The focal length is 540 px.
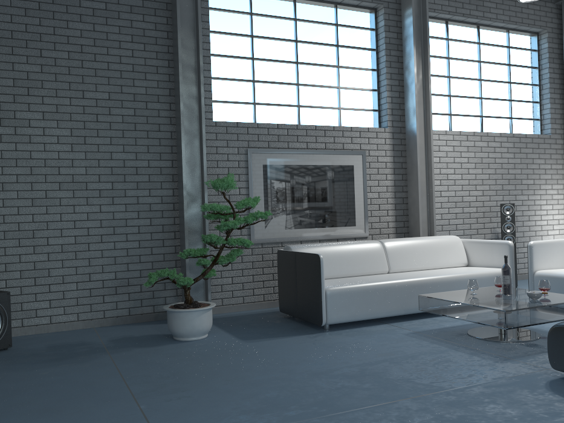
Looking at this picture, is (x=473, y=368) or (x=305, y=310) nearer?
(x=473, y=368)

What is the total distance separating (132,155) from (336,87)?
260cm

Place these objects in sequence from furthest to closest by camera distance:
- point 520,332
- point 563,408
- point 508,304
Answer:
point 520,332 → point 508,304 → point 563,408

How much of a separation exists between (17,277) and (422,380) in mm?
3591

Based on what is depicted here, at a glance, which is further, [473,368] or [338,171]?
[338,171]

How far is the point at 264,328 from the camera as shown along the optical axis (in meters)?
4.74

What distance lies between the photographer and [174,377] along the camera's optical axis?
3.36 m

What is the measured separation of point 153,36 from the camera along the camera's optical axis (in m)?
5.32

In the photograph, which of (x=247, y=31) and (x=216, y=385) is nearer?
(x=216, y=385)

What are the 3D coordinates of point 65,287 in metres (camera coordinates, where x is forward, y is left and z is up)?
(4.92, 2.00, -0.71)

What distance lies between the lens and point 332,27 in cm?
642

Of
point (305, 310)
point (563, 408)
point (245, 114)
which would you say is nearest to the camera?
point (563, 408)

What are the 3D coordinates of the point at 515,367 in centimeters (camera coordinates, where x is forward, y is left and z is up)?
(335, -145, -97)

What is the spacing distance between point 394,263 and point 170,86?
2899 millimetres

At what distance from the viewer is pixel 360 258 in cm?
535

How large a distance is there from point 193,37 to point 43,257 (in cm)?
253

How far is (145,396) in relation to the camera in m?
3.02

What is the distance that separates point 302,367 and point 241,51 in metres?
3.75

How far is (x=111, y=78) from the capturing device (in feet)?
16.9

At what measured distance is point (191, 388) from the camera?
3.12m

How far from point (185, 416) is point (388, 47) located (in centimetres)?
520

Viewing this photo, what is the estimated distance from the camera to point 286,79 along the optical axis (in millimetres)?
6149

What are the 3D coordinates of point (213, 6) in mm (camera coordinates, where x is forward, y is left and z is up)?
(5799, 739, 2210)
